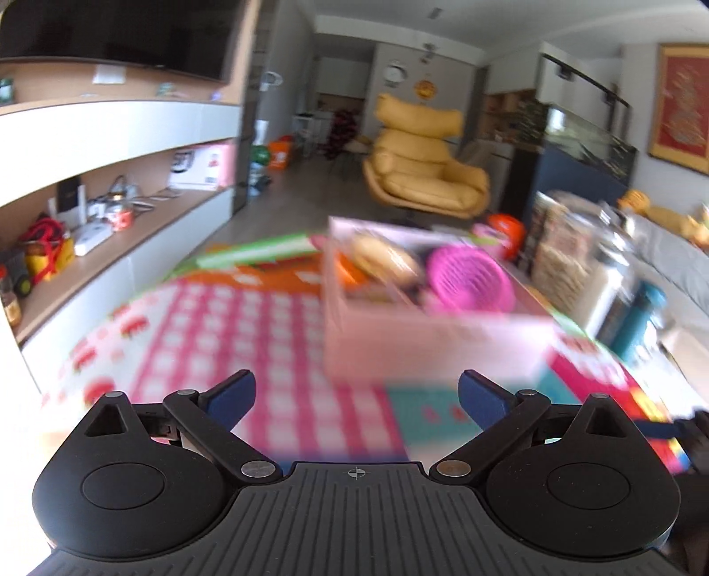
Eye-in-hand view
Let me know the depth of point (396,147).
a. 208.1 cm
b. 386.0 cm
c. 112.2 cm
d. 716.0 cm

a. 208.1 cm

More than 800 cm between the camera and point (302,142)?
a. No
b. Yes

a. No

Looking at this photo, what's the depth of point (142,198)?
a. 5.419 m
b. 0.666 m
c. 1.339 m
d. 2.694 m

c. 1.339 m

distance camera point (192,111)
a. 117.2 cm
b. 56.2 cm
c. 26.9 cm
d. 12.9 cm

a. 117.2 cm

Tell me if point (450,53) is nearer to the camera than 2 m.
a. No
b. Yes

a. No

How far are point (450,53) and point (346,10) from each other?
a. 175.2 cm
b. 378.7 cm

a. 175.2 cm

